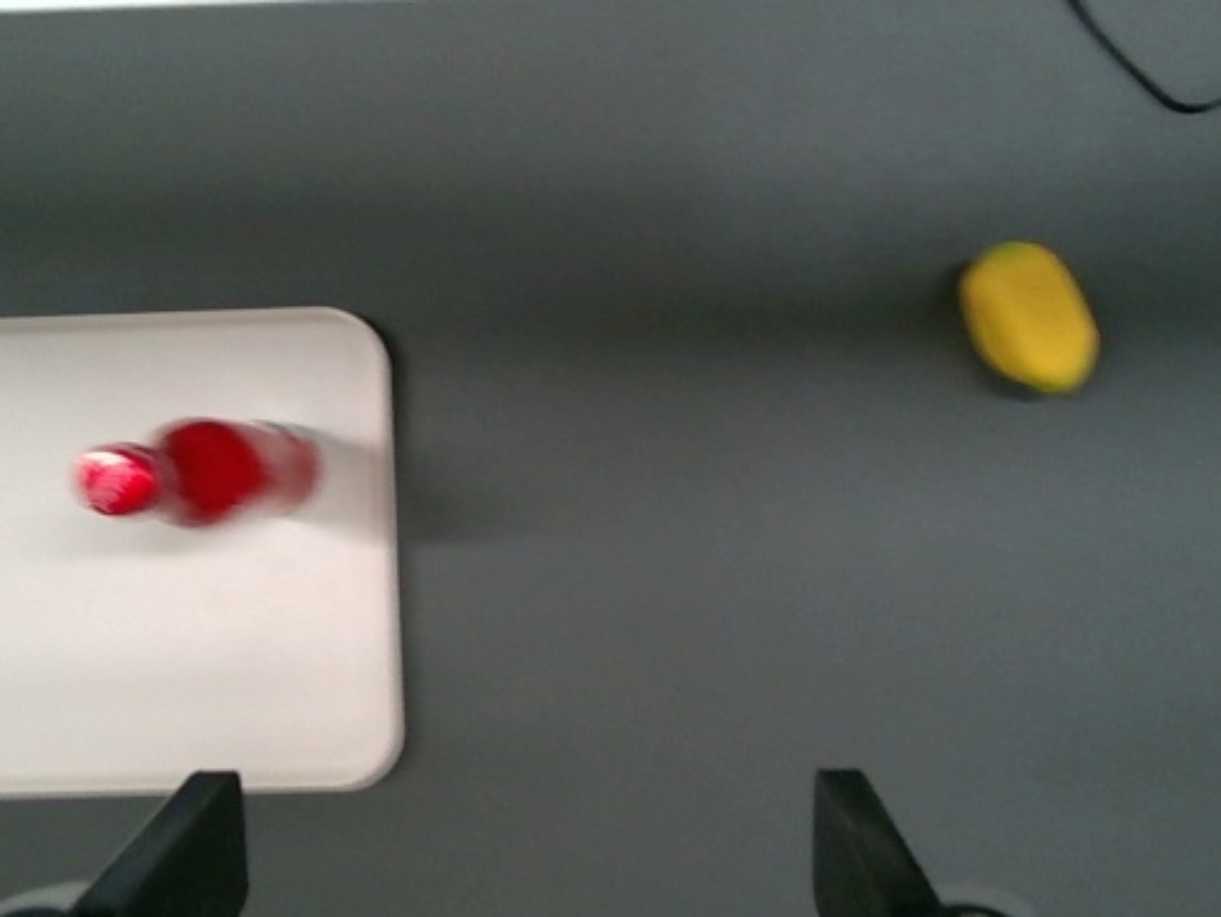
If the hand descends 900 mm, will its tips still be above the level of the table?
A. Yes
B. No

B

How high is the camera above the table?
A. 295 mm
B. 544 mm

B

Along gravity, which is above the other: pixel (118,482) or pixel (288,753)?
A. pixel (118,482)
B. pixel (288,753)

A

